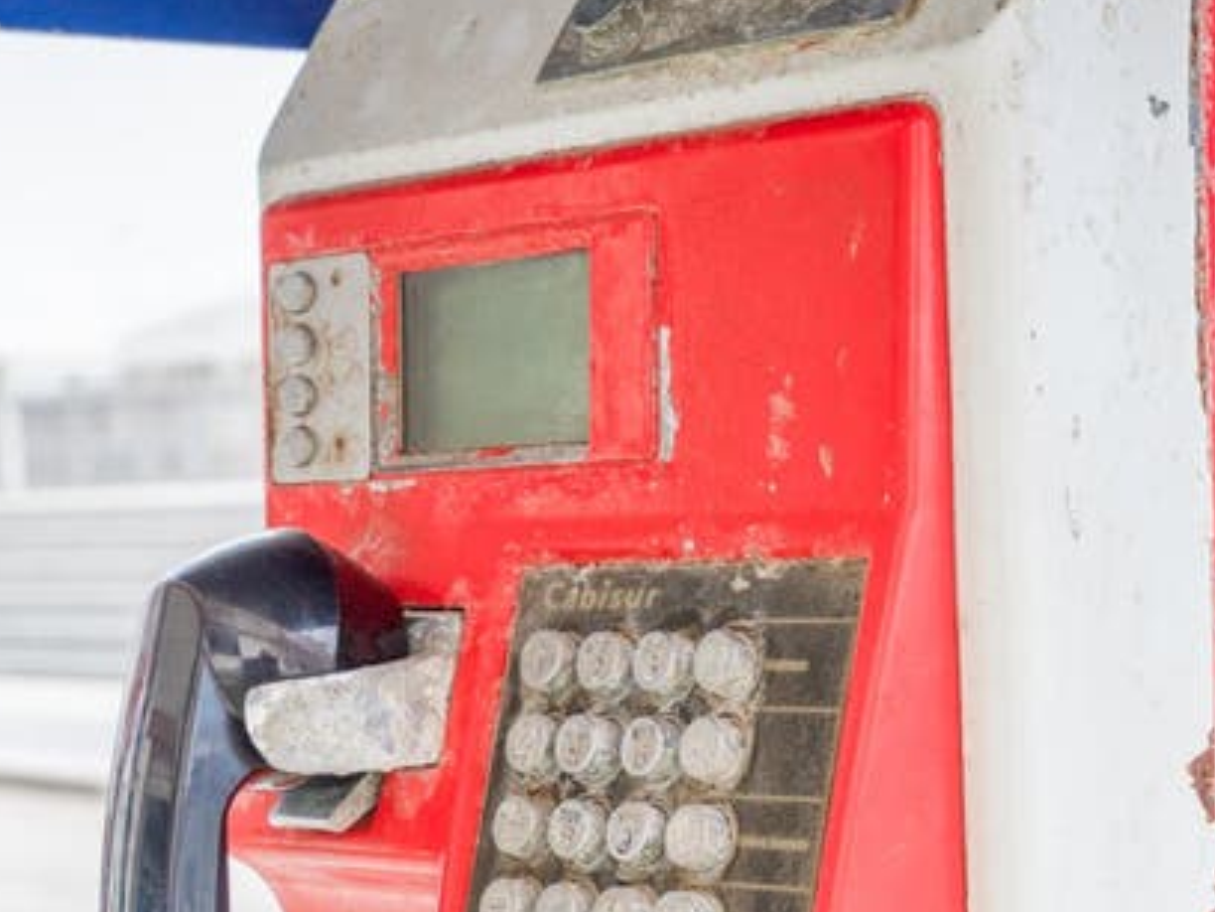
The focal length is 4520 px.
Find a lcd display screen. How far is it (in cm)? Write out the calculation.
Pixel: (495, 356)
Edge pixels: (403, 448), (588, 266)
Size in the image = √((588 − 403)² + (448 − 266)²) = 260 px
True size ≈ 6.4 cm
Depth = focal length × true size ÷ size in the image = 4520 × 6.4 ÷ 260 = 111.3 cm
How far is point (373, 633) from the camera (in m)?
1.145
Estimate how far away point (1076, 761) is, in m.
1.037
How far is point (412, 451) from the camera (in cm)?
114.6
